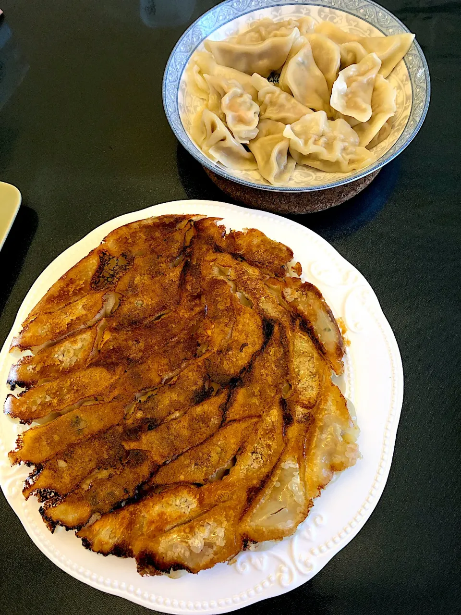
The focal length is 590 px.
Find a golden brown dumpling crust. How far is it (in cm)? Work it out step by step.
Pixel: (181, 395)
Endpoints: (139, 572), (230, 233)
Apparent size = sqrt((230 - 139)^2 + (572 - 233)^2) = 351 px
Real size ≈ 23.5 cm
Depth = focal length * real size / apparent size = 590 * 23.5 / 351 = 39.5 cm
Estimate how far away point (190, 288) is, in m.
0.432
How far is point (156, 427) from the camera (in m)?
0.389
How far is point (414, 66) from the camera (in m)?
0.503
